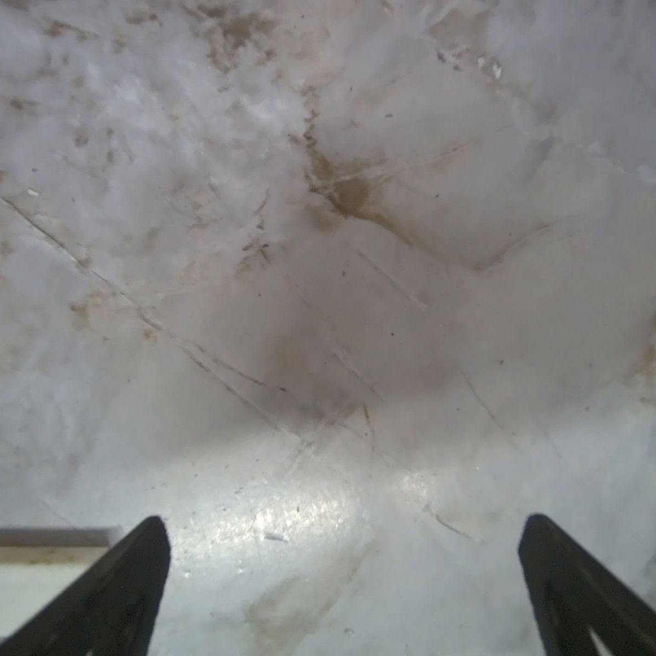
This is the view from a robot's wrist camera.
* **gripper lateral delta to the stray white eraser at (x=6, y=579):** left 0.112m
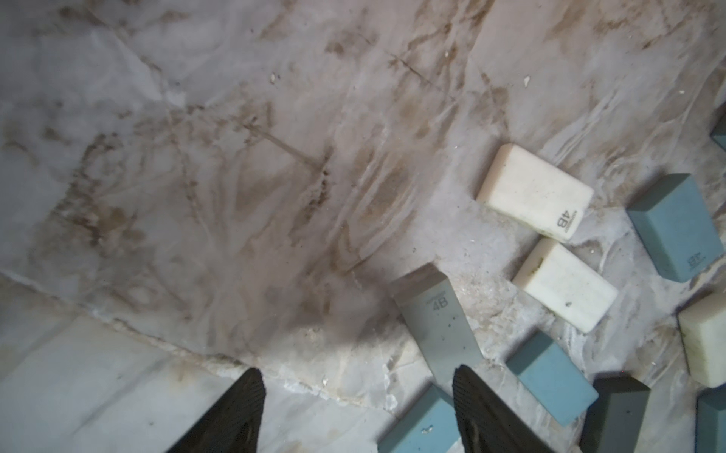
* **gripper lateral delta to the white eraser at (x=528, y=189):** right 0.069m
